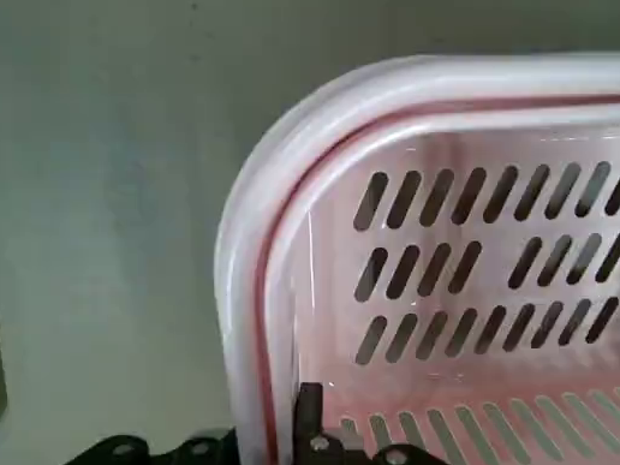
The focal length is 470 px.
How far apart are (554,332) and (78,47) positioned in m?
0.344

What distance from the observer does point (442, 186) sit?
0.846 ft

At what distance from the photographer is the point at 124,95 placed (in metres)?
0.296

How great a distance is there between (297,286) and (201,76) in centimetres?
14.6

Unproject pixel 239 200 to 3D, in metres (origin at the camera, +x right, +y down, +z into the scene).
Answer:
(-0.013, -0.006, 0.088)

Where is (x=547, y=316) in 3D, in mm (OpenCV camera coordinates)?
(146, 52, 281)

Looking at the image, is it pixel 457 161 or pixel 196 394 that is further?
pixel 196 394

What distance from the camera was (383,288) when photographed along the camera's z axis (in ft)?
0.899

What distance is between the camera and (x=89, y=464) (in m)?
0.098

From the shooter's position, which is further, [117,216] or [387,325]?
[117,216]

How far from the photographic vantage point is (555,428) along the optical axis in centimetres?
24.2

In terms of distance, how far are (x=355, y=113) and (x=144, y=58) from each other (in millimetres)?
236

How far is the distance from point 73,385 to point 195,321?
0.388ft

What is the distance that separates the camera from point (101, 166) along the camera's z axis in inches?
12.19

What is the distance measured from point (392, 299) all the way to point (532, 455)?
10.7 centimetres

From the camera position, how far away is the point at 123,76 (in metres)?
0.293

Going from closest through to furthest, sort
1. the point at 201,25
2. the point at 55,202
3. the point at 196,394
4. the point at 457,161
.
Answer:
the point at 457,161 < the point at 201,25 < the point at 55,202 < the point at 196,394

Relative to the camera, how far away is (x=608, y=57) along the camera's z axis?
0.347 feet

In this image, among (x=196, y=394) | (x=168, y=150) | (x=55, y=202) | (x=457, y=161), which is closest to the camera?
(x=457, y=161)

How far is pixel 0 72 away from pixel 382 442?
0.323 metres

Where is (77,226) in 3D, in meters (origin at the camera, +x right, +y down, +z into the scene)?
(-0.160, -0.004, 0.324)

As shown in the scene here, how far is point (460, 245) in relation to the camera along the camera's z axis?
26.9 centimetres
